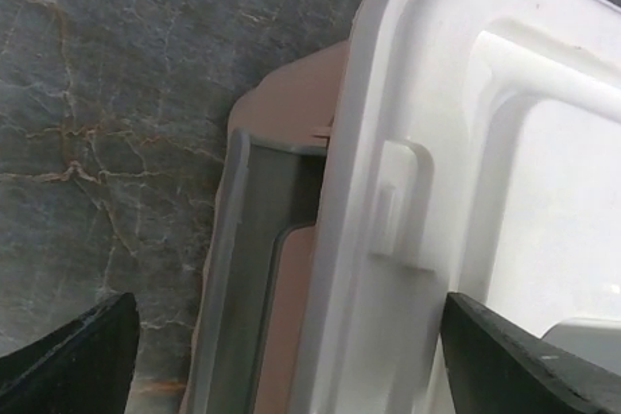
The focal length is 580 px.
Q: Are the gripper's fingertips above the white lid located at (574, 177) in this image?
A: No.
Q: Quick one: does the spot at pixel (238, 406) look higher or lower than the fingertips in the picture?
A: Lower.
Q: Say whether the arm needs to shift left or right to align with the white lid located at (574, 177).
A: Right.
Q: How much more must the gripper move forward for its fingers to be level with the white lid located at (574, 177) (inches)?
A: 1.2 inches.
